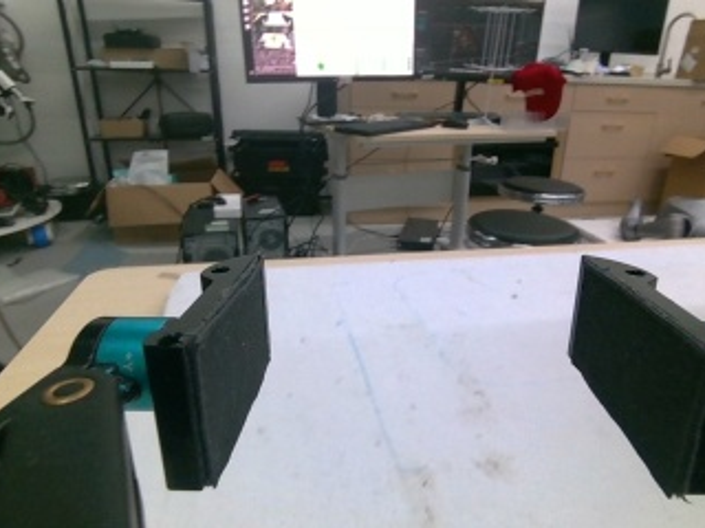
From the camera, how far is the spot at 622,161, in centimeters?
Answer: Depth: 294.3 cm.
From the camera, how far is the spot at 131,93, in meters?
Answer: Depth: 3.015 m.
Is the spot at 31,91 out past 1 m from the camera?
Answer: yes
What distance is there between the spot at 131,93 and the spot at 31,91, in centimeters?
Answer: Around 51.1 cm.
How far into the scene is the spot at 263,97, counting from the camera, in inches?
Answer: About 118.6 in from the camera.
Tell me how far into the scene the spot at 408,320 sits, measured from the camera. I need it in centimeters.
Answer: Close to 35.6 cm.
